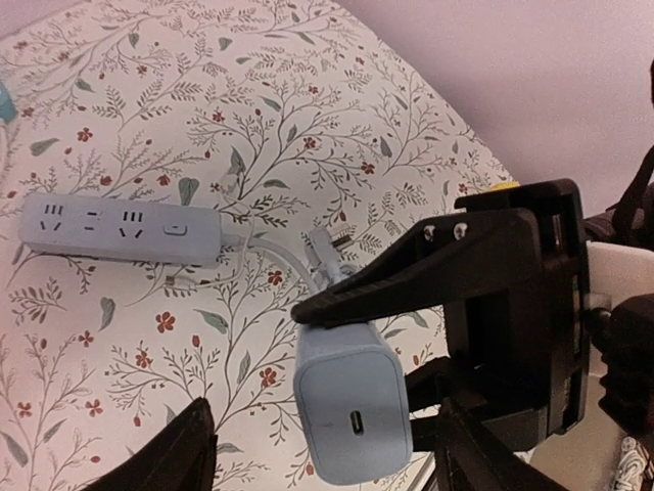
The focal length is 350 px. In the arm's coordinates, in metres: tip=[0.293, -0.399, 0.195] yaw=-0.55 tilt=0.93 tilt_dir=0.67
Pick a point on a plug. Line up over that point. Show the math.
Plug: at (353, 404)
Where the gripper would land: (325, 420)
Error right in the picture ~ 0.000 m
Error up in the picture ~ 0.006 m
Picture right, in the arm's axes = (cos(yaw), sin(yaw)) = (cos(-0.55), sin(-0.55)) = (0.853, -0.523)
Picture up, in the arm's axes = (-sin(yaw), cos(yaw)) = (0.523, 0.853)
Move = error right * picture right + error up * picture up = 0.000 * (0.853, -0.523) + 0.006 * (0.523, 0.853) = (0.003, 0.005) m
Goal = tip + move = (0.293, -0.399) + (0.003, 0.005) = (0.296, -0.394) m
Length of the move = sqrt(0.003**2 + 0.005**2) = 0.006 m
Lined up before moving (within 0.02 m)? 0.006 < 0.02, so yes
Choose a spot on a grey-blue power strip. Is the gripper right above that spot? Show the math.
Grey-blue power strip: at (118, 230)
Where the gripper would land: (325, 420)
Error right in the picture ~ -0.101 m
Error up in the picture ~ 0.114 m
Picture right, in the arm's axes = (cos(yaw), sin(yaw)) = (cos(-0.55), sin(-0.55)) = (0.853, -0.523)
Picture up, in the arm's axes = (-sin(yaw), cos(yaw)) = (0.523, 0.853)
Move = error right * picture right + error up * picture up = -0.101 * (0.853, -0.523) + 0.114 * (0.523, 0.853) = (-0.027, 0.150) m
Goal = tip + move = (0.293, -0.399) + (-0.027, 0.150) = (0.266, -0.249) m
Length of the move = sqrt((-0.027)**2 + 0.150**2) = 0.152 m
Lined up (within 0.02 m)? 0.152 >= 0.02, so no
